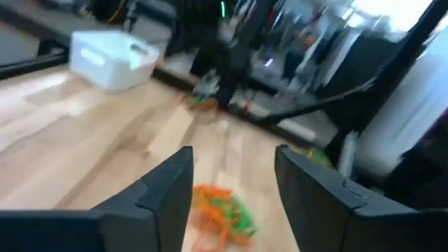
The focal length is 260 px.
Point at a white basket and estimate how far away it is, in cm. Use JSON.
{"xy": [112, 58], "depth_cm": 51.2}
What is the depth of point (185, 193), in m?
0.089
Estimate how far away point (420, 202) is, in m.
0.756
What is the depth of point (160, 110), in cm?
58.3
